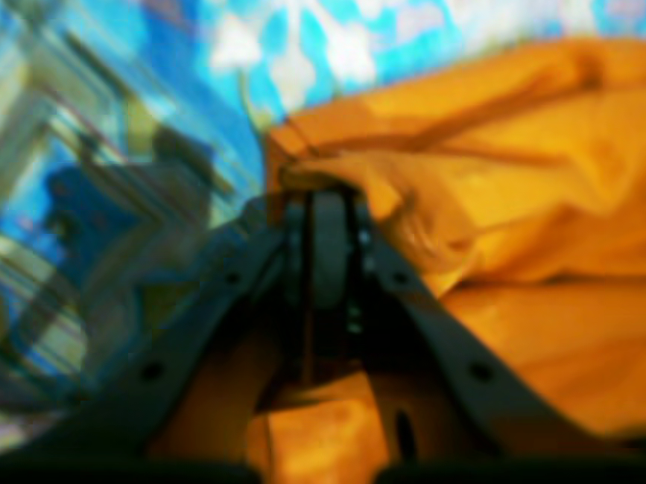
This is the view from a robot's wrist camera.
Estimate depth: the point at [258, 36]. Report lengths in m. 0.107m
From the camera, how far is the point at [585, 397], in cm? 16.4cm
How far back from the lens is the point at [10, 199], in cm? 11.0cm
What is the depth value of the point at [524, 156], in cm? 12.5cm
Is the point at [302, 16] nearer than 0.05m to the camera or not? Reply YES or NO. NO
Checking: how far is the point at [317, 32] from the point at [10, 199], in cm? 9.4cm
